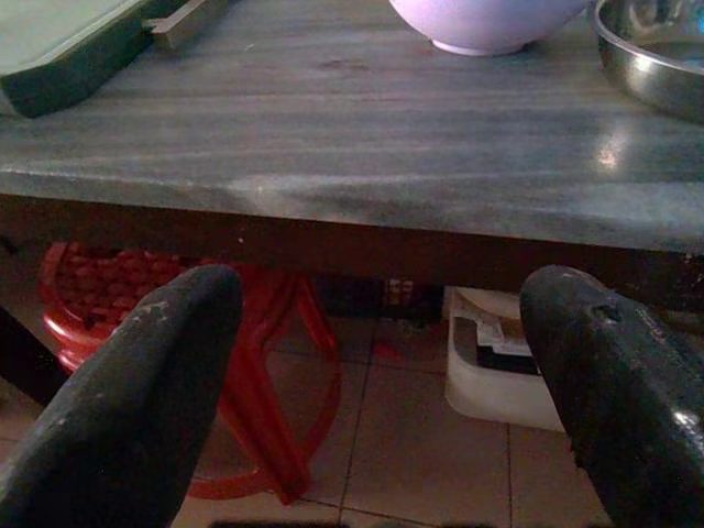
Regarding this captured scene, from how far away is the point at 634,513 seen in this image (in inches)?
2.56

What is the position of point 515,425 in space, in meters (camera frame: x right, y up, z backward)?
(0.298, -0.304, -0.832)

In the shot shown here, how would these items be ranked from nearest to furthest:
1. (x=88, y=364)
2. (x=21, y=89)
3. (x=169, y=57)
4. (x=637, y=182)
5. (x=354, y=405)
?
1. (x=88, y=364)
2. (x=637, y=182)
3. (x=21, y=89)
4. (x=169, y=57)
5. (x=354, y=405)

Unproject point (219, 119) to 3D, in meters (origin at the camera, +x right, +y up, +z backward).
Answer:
(-0.069, 0.072, -0.223)

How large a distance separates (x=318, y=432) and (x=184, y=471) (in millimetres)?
790

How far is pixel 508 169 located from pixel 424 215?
0.04 meters

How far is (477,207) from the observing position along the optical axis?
7.04 inches

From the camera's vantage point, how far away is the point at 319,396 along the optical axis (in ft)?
2.79

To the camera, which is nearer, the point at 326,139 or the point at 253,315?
the point at 326,139

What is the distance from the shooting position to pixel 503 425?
83.2cm

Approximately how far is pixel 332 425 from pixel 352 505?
140mm

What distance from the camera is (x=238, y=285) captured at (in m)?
0.10

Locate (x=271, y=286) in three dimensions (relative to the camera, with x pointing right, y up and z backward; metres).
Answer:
(-0.096, -0.026, -0.502)

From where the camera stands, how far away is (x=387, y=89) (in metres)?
0.23

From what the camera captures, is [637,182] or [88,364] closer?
[88,364]

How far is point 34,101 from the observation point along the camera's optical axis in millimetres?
232

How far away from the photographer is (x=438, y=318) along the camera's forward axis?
938mm

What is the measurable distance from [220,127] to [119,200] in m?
0.06

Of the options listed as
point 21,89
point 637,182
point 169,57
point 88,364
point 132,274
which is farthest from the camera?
point 132,274

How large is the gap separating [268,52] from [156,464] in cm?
26.3

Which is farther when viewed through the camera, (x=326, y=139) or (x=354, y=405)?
(x=354, y=405)

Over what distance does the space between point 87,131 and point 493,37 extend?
8.66 inches

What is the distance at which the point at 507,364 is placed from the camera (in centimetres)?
71.1
